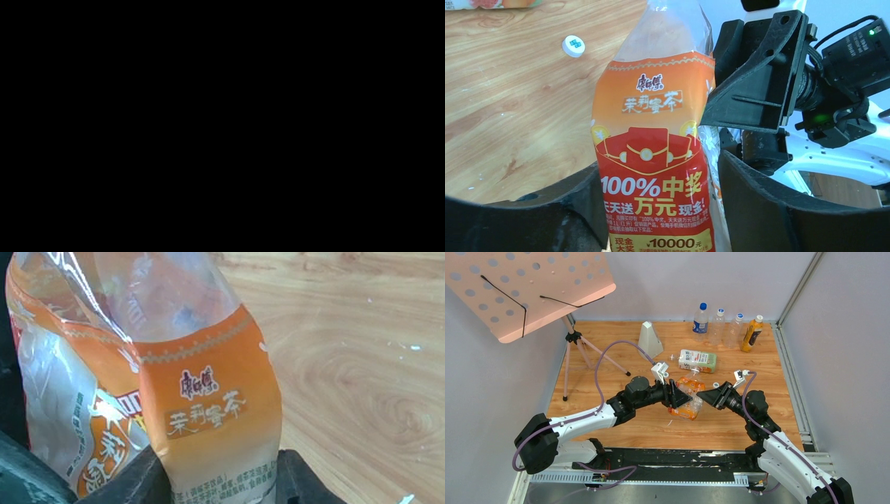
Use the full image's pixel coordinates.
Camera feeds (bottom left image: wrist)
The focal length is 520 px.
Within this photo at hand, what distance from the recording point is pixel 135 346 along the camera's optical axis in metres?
0.12

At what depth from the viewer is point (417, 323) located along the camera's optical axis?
0.34 meters

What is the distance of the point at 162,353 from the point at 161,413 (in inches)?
0.55

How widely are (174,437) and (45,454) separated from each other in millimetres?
64

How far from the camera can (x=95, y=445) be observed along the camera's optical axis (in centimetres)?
14.7

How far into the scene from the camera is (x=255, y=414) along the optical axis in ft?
0.43

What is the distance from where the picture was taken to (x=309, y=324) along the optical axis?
0.46 meters

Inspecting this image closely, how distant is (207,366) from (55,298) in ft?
0.15

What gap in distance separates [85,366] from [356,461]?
0.886 feet

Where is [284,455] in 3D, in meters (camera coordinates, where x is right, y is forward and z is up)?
(0.017, 0.135, -0.020)

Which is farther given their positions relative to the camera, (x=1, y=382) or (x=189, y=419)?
(x=1, y=382)

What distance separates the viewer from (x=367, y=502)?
0.34 metres

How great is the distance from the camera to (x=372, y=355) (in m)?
0.38

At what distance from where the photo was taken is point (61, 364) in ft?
0.47

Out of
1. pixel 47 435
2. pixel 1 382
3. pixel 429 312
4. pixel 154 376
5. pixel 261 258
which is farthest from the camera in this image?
pixel 261 258

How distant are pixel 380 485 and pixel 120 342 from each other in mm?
261

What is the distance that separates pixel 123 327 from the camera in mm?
125

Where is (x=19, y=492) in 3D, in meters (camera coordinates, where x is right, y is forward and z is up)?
(-0.068, 0.174, -0.038)

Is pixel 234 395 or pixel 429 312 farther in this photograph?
pixel 429 312

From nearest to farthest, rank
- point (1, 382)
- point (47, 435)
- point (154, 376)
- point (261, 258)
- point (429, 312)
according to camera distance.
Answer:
point (154, 376) < point (47, 435) < point (1, 382) < point (429, 312) < point (261, 258)

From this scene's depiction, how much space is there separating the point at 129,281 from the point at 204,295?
0.02m

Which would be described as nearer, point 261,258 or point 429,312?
point 429,312

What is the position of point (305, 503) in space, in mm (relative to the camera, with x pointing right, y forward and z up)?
(16, 96, -24)
